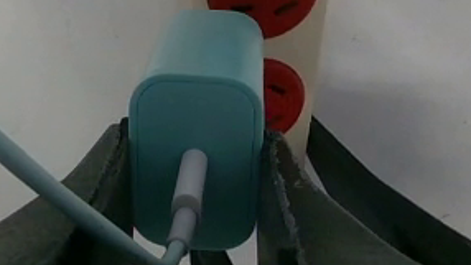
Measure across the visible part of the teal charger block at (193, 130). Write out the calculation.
True size ≈ 2.7 cm
Edges: (129, 130), (262, 130)
Size in pixels = 262 − 129 = 133 px
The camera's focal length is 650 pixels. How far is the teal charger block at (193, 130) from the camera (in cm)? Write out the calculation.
Distance = focal length × true size ÷ size in pixels = 650 × 2.7 ÷ 133 = 13.2 cm
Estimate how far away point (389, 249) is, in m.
0.084
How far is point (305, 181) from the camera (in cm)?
10.9
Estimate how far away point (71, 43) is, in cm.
24.0
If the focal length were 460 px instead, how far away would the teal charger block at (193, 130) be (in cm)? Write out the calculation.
Distance = focal length × true size ÷ size in pixels = 460 × 2.7 ÷ 133 = 9.3 cm
